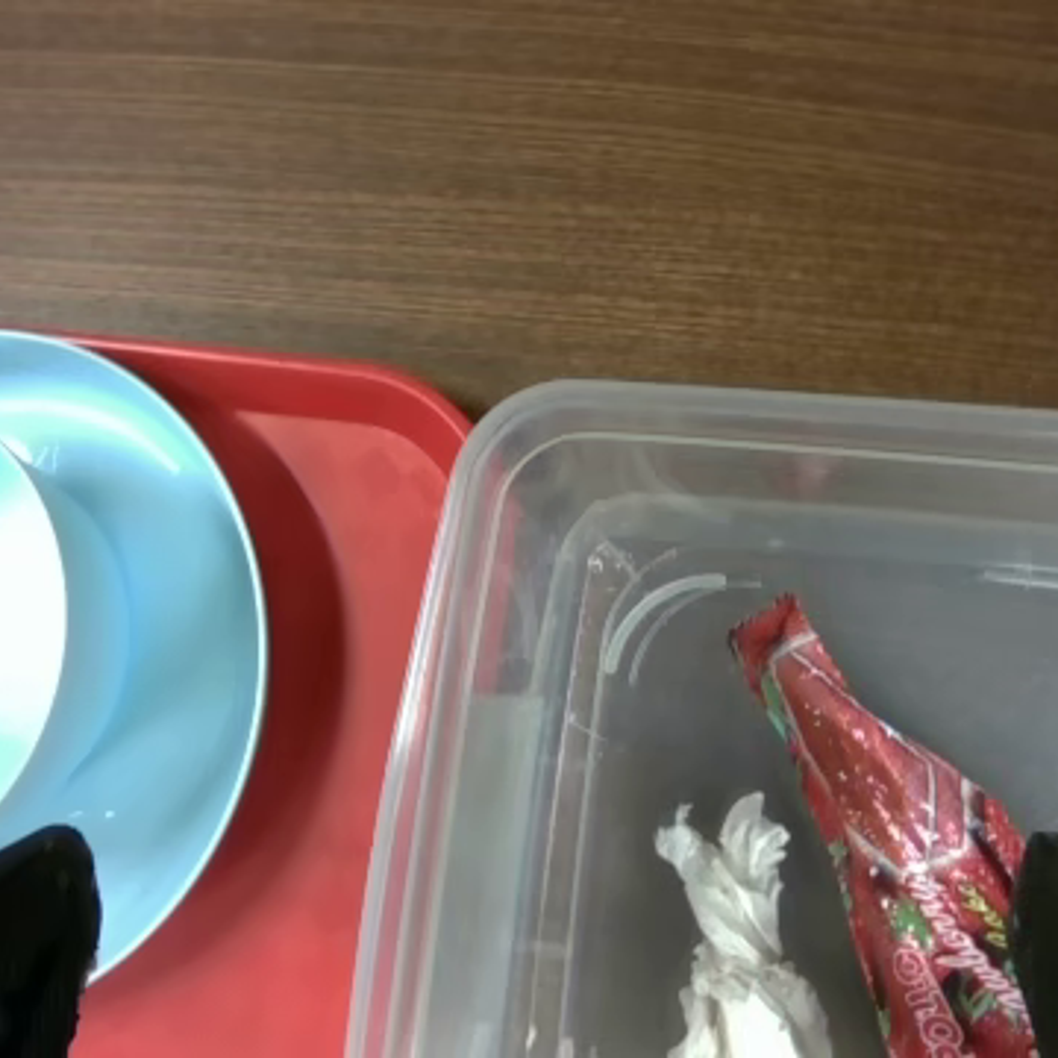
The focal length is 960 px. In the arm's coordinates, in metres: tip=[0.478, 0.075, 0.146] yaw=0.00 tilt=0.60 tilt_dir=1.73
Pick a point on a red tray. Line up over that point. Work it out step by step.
Red tray: pixel (336, 439)
Spot straight below the gripper: (615, 761)
Offset right in the image ≈ -0.078 m
Offset up in the image ≈ 0.086 m
Image right, in the arm's axes = (cos(yaw), sin(yaw)) = (cos(0.00), sin(0.00)) = (1.000, 0.000)
Image up, in the arm's axes = (-sin(yaw), cos(yaw)) = (0.000, 1.000)
Move = offset right · image right + offset up · image up = -0.078 · (1.000, 0.000) + 0.086 · (0.000, 1.000) = (-0.078, 0.086) m
Goal = tip + move = (0.478, 0.075) + (-0.078, 0.086) = (0.400, 0.161) m
Length of the move = √((-0.078)² + 0.086²) = 0.116 m
Lined up before the move (within 0.02 m)? 0.116 ≥ 0.02, so no
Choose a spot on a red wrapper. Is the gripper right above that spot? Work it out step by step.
Red wrapper: pixel (924, 839)
Spot straight below the gripper: (615, 761)
Offset right in the image ≈ 0.070 m
Offset up in the image ≈ -0.014 m
Image right, in the arm's axes = (cos(yaw), sin(yaw)) = (cos(0.00), sin(0.00)) = (1.000, 0.000)
Image up, in the arm's axes = (-sin(yaw), cos(yaw)) = (0.000, 1.000)
Move = offset right · image right + offset up · image up = 0.070 · (1.000, 0.000) + (-0.014) · (0.000, 1.000) = (0.070, -0.014) m
Goal = tip + move = (0.478, 0.075) + (0.070, -0.014) = (0.548, 0.061) m
Length of the move = √(0.070² + (-0.014)²) = 0.071 m
Lined up (within 0.02 m)? 0.071 ≥ 0.02, so no
